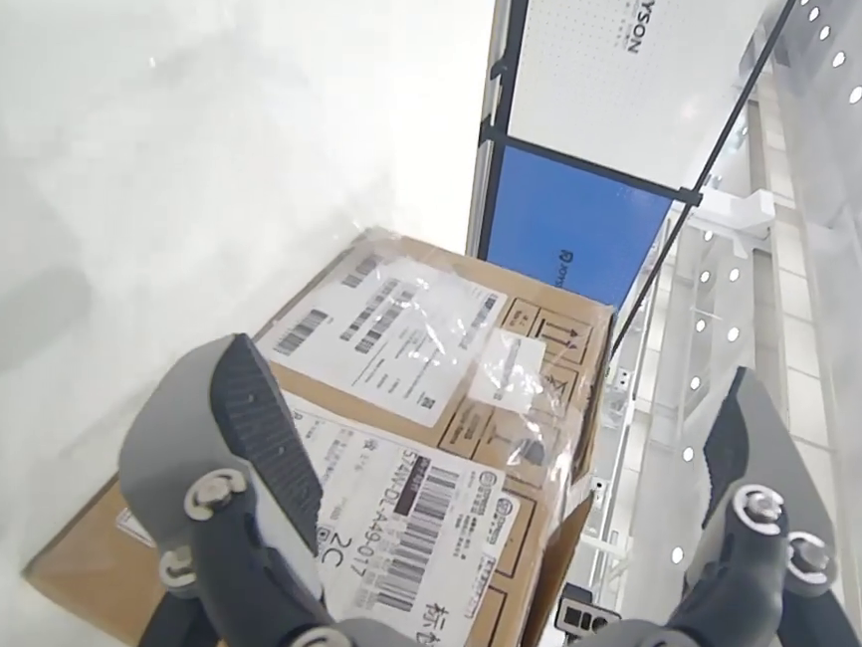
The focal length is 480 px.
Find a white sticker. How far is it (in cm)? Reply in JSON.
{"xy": [394, 331], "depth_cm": 24.6}
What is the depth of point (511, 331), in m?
0.257
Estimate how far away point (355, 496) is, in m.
0.184
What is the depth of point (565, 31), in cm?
203.1
